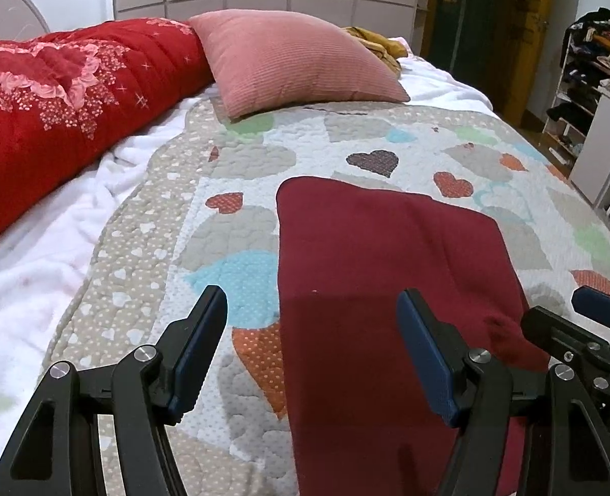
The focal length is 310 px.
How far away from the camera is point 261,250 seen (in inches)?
11.92

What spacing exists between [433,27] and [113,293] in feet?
10.164

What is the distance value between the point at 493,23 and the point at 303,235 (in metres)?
3.250

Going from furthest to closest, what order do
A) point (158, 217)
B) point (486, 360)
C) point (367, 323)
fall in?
point (158, 217) > point (367, 323) > point (486, 360)

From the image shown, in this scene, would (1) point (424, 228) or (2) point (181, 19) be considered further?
(2) point (181, 19)

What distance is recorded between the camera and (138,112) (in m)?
0.449

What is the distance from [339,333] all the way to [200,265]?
0.167 m

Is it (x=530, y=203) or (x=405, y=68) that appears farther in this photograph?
(x=405, y=68)

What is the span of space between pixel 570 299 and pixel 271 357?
12.56 inches

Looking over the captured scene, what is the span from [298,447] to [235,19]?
710mm

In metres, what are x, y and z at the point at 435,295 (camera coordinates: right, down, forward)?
(0.086, 0.033, 0.193)

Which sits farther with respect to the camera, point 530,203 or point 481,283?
point 530,203

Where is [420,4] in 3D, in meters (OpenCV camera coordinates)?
(0.929, -1.915, 1.816)

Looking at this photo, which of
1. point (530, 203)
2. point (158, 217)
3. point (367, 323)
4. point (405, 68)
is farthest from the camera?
point (405, 68)

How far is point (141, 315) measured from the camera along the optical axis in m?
0.238

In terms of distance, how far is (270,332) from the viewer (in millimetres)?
238

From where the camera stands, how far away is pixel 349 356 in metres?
0.163

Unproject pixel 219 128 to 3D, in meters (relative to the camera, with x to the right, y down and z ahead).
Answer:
(-0.138, -0.188, 0.463)

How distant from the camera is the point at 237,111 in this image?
456 millimetres

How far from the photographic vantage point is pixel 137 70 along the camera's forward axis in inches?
17.16

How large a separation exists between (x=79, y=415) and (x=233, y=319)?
0.624 feet

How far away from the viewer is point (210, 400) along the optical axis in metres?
0.194

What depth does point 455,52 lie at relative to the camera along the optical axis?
2.432 meters
